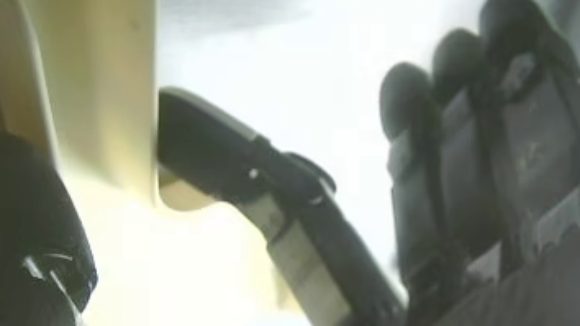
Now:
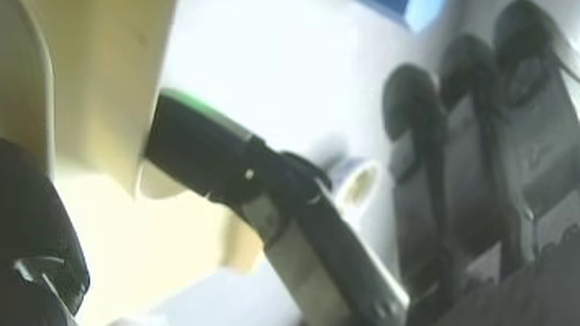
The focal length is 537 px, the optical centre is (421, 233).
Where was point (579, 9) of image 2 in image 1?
out of view
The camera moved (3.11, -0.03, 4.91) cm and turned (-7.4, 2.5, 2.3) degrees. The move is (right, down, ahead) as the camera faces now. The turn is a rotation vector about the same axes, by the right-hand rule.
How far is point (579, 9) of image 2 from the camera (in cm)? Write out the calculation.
In image 1: out of view, so can't triangulate
Estimated depth ≈ 30.7 cm
